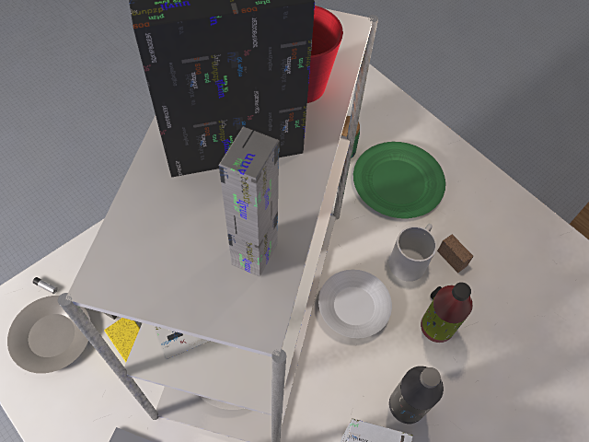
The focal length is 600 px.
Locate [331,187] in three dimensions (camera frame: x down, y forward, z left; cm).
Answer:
(-5.7, 100.7, -6.3)

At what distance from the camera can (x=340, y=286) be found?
121.0 cm

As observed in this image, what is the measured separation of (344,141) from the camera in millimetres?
1057

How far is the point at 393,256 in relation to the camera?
47.41 inches

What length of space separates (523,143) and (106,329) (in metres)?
1.882

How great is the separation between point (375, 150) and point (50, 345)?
805mm

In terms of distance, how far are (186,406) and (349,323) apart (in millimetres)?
346

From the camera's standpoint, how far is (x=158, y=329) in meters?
0.871

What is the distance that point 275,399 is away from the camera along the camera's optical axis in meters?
0.708

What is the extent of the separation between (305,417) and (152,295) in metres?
0.575

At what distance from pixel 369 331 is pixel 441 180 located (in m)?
0.402

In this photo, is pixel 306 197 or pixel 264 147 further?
pixel 306 197

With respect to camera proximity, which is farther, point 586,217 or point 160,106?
point 586,217

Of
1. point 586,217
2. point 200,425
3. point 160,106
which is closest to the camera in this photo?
point 160,106

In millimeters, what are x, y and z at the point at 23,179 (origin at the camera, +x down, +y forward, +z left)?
(-157, 2236, 1018)

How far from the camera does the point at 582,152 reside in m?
2.390

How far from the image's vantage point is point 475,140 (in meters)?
2.402

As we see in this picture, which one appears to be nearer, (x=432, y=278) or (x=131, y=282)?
(x=131, y=282)

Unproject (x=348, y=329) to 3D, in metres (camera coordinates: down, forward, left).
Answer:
(0.211, 1.162, -0.105)

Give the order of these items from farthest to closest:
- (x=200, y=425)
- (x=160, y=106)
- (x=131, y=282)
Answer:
(x=200, y=425) → (x=131, y=282) → (x=160, y=106)

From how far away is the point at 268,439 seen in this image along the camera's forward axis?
41.53 inches

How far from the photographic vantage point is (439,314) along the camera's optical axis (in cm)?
107.2

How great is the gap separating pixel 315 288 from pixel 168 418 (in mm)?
370
